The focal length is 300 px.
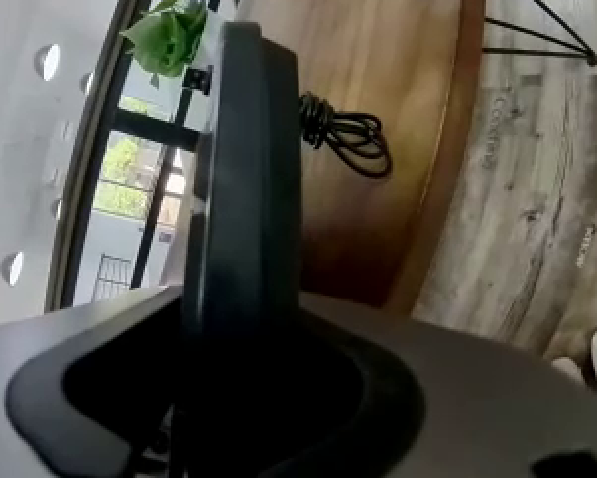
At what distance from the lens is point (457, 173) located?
16.3 cm

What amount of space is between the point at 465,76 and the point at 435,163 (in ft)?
0.175

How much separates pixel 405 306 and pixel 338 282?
0.140 ft

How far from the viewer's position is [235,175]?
0.251ft

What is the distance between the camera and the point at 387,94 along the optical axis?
0.183m

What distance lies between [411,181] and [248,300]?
0.121 m

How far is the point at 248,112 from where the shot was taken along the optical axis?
7.6 centimetres

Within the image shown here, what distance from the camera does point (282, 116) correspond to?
80mm

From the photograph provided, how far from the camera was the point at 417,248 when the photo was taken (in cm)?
16.3

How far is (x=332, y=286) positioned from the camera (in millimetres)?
201

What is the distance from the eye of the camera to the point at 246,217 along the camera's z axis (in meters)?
0.078

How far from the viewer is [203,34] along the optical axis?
31.8 cm

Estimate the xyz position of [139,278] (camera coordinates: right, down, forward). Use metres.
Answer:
(-0.434, 0.133, 0.793)

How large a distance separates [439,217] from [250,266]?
0.124m

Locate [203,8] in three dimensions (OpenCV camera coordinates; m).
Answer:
(-0.116, -0.305, 0.308)

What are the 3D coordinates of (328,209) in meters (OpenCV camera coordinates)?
(0.021, -0.021, 0.220)

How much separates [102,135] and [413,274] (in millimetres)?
705
